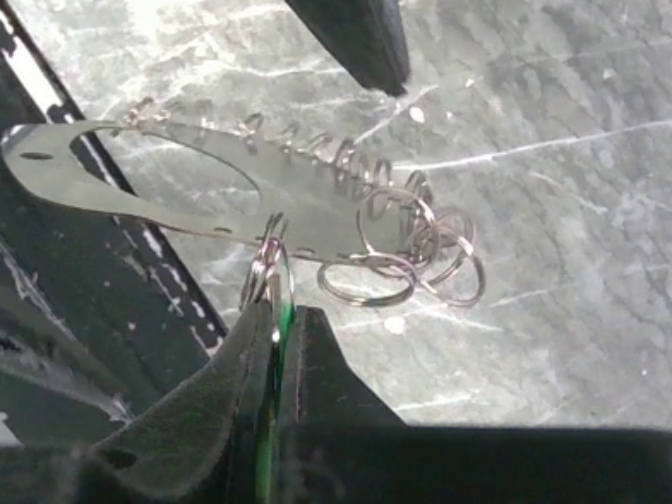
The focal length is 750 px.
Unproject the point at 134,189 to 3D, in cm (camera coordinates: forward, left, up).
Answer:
(34.8, 9.5, 3.0)

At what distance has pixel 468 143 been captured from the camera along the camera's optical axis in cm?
36.0

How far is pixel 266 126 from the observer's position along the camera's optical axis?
1.139 ft

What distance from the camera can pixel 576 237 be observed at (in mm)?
380

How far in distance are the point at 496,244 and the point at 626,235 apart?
0.224ft

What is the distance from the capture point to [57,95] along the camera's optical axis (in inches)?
13.12

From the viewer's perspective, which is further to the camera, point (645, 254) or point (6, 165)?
point (645, 254)

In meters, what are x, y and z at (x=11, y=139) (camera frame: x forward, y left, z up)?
(0.335, 0.149, 0.051)

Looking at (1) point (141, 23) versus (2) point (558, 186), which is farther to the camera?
(2) point (558, 186)

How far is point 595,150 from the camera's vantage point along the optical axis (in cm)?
36.8

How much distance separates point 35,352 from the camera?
0.121 meters

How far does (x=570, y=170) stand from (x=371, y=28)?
0.250 metres

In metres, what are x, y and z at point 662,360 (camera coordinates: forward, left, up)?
(0.406, -0.176, -0.058)

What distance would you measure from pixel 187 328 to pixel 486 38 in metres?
0.201

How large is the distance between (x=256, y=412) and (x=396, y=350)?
0.301 m

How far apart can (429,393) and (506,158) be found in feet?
0.421

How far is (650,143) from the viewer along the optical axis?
0.371 m

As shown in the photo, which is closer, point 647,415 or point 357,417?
point 357,417

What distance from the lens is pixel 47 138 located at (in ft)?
1.105

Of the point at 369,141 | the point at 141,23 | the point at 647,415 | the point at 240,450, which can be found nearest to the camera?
the point at 240,450

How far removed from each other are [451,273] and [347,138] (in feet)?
0.286

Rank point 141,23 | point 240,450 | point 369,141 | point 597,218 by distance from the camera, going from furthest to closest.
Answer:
point 597,218 → point 369,141 → point 141,23 → point 240,450

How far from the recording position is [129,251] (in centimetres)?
35.6
